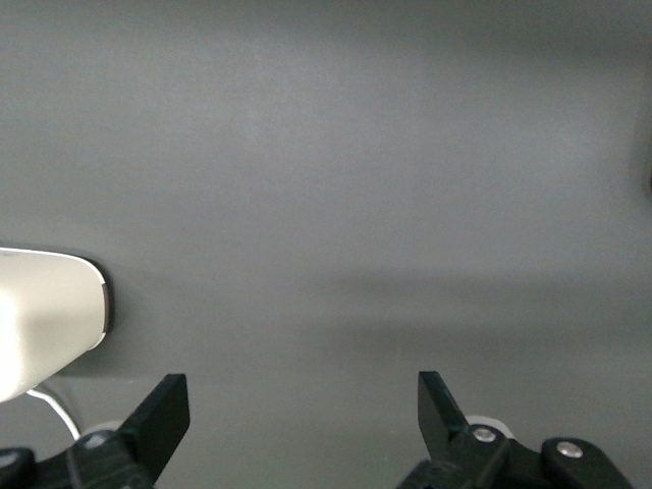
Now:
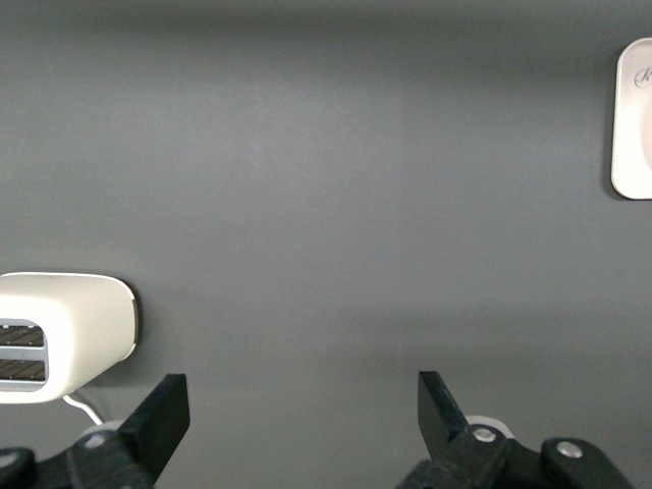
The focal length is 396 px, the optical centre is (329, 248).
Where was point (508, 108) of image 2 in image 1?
[544, 91]
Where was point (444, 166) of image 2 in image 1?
[465, 153]
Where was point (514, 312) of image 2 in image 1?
[526, 319]
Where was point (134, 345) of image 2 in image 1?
[104, 334]
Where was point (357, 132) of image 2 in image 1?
[369, 107]
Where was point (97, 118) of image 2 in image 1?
[62, 68]
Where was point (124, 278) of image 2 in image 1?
[93, 259]
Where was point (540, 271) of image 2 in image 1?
[558, 277]
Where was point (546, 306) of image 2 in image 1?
[561, 314]
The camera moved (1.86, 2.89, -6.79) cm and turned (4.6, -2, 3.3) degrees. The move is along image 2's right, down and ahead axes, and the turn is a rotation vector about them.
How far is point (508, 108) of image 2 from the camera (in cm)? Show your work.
Same point in image 1: (544, 91)
Lens distortion: small
Without the rotation = (544, 91) rotated by (-4.6, 2, -3.3) degrees = (547, 112)
Shift in x = 547 − 508 = 39 px
Pixels from centre = 547 − 329 = 218 px
Depth = (focal length × move right − pixels from centre × move ahead) / shift = (396 × 1.86 − 218 × (-6.79)) / 39 = (736.56 − (-1480.22)) / 39 = 2216.78 / 39 = 56.8 cm
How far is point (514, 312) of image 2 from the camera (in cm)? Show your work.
Same point in image 1: (526, 319)
Lens distortion: small
Without the rotation = (526, 319) rotated by (-4.6, 2, -3.3) degrees = (552, 342)
Shift in x = 552 − 514 = 38 px
Pixels from centre = 552 − 329 = 223 px
Depth = (focal length × move right − pixels from centre × move ahead) / shift = (396 × 1.86 − 223 × (-6.79)) / 38 = (736.56 − (-1514.17)) / 38 = 2250.73 / 38 = 59.2 cm
